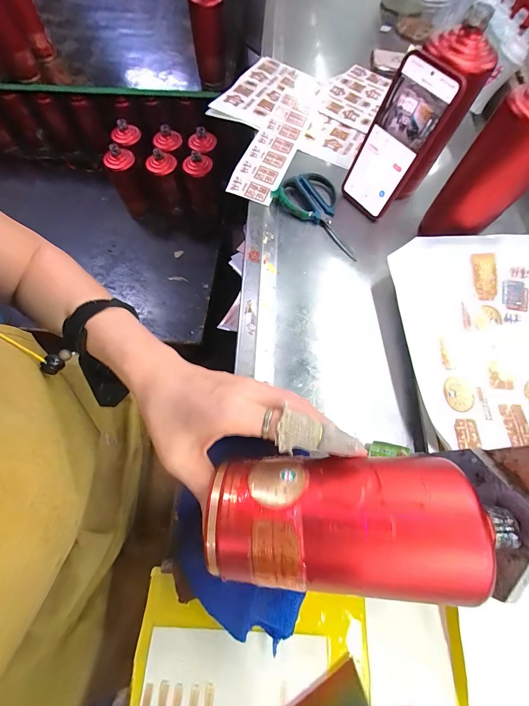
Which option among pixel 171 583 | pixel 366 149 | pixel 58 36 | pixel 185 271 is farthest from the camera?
pixel 58 36

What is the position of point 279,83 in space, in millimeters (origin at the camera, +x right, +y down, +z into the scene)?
(29, -518, 577)

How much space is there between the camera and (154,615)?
24.7cm

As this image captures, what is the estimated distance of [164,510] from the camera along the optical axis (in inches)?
13.15

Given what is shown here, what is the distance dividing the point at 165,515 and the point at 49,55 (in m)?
1.327

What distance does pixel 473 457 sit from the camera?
23.5 centimetres

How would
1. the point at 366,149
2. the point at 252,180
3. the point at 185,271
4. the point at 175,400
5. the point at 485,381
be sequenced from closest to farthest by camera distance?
the point at 175,400, the point at 485,381, the point at 366,149, the point at 252,180, the point at 185,271

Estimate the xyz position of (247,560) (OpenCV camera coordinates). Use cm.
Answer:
(-1.1, 13.2, 19.1)

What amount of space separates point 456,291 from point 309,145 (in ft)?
1.142

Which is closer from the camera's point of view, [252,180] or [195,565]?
[195,565]

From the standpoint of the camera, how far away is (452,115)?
351 millimetres

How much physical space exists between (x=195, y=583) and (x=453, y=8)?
1.251 metres

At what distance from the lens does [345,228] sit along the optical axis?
0.464 meters

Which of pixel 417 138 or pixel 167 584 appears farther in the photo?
pixel 417 138

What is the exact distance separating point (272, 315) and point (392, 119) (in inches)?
11.54

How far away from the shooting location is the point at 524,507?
0.627 ft

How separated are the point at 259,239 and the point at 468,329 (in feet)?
0.983

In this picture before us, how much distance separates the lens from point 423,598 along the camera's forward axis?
7.13 inches

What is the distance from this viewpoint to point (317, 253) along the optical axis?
0.425 m

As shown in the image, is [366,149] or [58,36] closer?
[366,149]

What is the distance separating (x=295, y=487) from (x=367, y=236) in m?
0.392

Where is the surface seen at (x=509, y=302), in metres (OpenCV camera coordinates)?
(0.317, -0.066, 0.388)

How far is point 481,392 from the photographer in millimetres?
354
